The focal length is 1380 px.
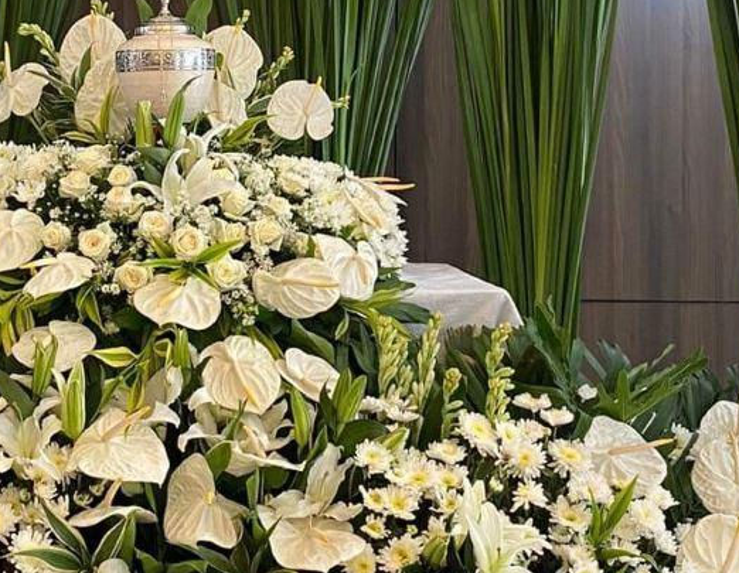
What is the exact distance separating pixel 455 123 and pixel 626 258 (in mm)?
509

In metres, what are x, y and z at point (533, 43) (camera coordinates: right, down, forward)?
(0.32, -0.48, 2.78)

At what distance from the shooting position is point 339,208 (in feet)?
6.40

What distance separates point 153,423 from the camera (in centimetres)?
173

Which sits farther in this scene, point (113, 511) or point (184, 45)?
point (184, 45)

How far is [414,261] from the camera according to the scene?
3295 millimetres

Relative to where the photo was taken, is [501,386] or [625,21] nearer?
[501,386]

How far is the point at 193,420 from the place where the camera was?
1.78m

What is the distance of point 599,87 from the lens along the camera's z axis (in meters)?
2.81

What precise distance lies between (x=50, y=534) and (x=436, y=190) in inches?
70.9

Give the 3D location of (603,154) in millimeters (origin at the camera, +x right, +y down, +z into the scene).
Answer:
(540, -310, 3315)

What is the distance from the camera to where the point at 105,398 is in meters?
1.72

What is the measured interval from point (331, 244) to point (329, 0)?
1.03 metres

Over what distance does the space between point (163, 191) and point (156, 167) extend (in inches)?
3.5

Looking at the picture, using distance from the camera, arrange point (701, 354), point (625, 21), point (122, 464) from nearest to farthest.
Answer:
1. point (122, 464)
2. point (701, 354)
3. point (625, 21)

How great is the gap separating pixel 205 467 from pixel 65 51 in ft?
2.73

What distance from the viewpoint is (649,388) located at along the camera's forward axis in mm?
1996

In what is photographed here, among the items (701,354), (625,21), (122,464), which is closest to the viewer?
(122,464)

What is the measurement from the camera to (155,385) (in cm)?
173

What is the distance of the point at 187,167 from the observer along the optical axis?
74.0 inches

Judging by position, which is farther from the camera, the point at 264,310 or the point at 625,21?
the point at 625,21

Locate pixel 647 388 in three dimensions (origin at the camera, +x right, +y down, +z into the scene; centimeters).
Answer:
(38, 14, 200)

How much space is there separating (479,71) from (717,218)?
2.84ft
